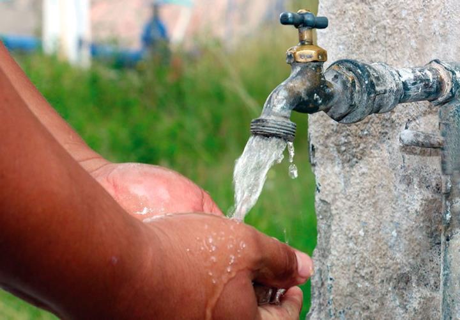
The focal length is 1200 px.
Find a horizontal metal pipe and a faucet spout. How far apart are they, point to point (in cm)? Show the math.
Horizontal metal pipe: pixel (420, 84), depth ≈ 120.7 cm
Faucet spout: pixel (294, 98), depth ≈ 116.5 cm
Offset in the image plane ≈ 13.0 cm
Depth offset = 120.7 - 116.5 = 4.2 cm
Distance = √(offset in the image plane² + depth offset²) = √(13.0² + 4.2²) = 13.7 cm
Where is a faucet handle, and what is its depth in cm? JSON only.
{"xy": [303, 20], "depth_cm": 118.9}
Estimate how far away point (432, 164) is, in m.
1.290
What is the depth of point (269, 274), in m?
1.149
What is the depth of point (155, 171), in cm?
135.1
